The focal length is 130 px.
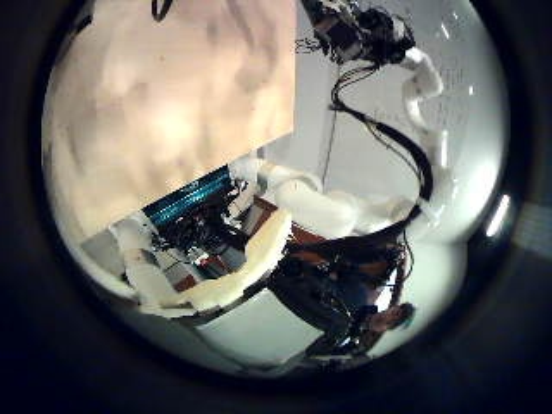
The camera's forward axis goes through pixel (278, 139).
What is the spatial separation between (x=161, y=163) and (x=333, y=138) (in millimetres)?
1161

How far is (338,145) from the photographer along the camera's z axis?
3.589 ft

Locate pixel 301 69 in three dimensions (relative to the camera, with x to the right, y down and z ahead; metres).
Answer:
(0.214, -0.653, 1.118)

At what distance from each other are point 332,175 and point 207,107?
1.215 meters

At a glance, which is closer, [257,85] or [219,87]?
[219,87]

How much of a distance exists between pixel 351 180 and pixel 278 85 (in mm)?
1063

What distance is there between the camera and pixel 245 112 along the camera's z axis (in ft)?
1.421

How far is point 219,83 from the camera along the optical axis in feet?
1.058

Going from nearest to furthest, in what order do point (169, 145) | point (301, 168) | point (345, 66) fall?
point (169, 145)
point (345, 66)
point (301, 168)

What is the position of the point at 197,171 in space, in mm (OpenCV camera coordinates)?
(-222, 87, 320)

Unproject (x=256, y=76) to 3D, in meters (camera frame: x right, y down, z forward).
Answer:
(-0.077, -0.225, 0.433)

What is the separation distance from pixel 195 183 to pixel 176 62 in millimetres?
347

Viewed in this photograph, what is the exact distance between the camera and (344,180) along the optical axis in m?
1.135

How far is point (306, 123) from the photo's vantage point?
1.244 metres

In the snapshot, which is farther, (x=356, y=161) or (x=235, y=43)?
(x=356, y=161)

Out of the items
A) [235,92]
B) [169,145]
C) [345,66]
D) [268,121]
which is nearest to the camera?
[169,145]

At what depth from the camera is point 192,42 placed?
0.221 metres

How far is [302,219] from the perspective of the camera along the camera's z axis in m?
0.267

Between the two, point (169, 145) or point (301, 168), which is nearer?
point (169, 145)

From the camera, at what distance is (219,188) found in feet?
1.474

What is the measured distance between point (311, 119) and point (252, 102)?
0.855 m

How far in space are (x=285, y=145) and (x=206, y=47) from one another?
4.160 ft

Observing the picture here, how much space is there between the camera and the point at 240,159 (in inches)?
18.65
